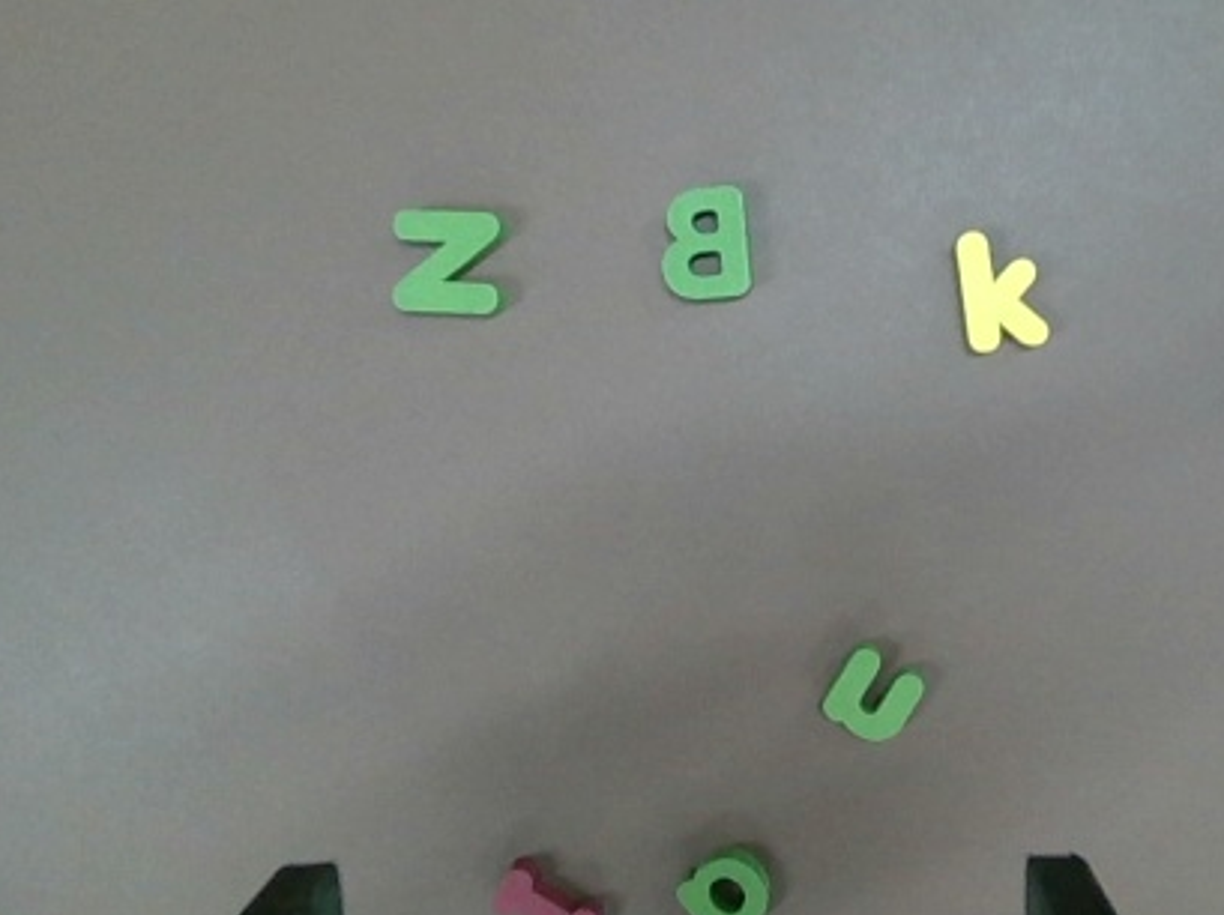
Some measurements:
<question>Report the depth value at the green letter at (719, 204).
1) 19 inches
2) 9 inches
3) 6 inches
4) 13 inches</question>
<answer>4</answer>
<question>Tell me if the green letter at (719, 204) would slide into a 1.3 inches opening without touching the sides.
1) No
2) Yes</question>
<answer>2</answer>
